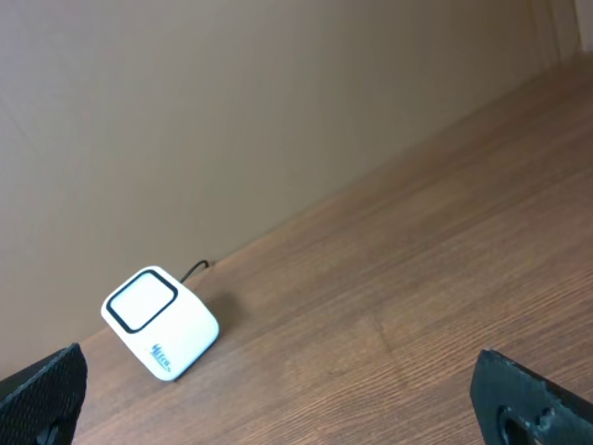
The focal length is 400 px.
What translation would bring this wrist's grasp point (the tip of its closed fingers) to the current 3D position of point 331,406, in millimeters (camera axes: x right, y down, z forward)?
(31, 107, 215)

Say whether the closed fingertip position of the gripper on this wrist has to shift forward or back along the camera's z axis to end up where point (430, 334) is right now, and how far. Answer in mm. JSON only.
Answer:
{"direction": "forward", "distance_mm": 226}

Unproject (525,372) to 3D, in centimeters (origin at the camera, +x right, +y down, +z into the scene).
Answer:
(4.5, 2.9, 8.0)

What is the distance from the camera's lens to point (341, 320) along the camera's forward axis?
1.263 feet

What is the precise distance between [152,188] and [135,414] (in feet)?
1.01

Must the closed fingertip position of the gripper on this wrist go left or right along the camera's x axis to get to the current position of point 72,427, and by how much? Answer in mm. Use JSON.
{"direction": "left", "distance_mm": 46}

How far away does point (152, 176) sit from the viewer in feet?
1.89

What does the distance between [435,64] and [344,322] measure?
1.371 feet

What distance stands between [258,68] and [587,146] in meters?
0.40

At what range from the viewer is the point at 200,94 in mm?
547

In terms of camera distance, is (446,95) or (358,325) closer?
(358,325)

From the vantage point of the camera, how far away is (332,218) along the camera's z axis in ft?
1.87

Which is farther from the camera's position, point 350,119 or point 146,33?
point 350,119

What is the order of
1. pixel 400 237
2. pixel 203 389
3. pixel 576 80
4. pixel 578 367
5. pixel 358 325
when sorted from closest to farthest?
1. pixel 578 367
2. pixel 358 325
3. pixel 203 389
4. pixel 400 237
5. pixel 576 80

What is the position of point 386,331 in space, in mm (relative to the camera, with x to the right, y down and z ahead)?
(76, 93, 346)

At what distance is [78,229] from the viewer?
0.59m

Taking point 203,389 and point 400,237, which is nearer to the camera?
point 203,389

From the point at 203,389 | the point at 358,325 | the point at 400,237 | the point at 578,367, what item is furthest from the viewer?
the point at 400,237

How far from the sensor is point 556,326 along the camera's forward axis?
27.6 cm

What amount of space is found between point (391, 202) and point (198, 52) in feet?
1.06

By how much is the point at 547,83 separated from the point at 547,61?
0.06m

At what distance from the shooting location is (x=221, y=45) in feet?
1.73

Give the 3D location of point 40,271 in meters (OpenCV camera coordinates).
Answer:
(-0.399, 0.076, 0.602)

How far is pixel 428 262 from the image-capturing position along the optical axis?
0.39 m

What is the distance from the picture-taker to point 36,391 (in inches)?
2.91

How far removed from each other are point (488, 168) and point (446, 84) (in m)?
0.19

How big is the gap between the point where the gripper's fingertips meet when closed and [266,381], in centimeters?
29.5
